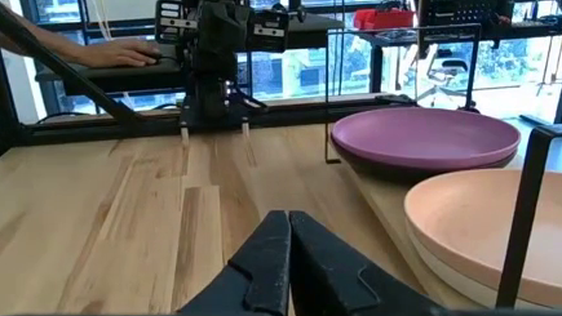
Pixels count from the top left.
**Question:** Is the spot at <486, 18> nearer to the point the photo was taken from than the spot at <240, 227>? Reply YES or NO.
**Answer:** NO.

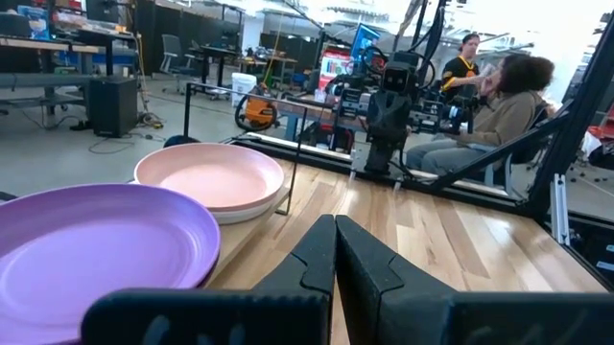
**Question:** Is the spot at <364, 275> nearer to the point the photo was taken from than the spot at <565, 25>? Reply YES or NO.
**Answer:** YES.

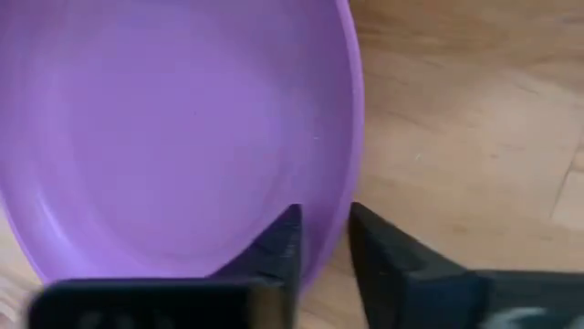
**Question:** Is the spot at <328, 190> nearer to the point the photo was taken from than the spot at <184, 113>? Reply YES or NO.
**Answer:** YES.

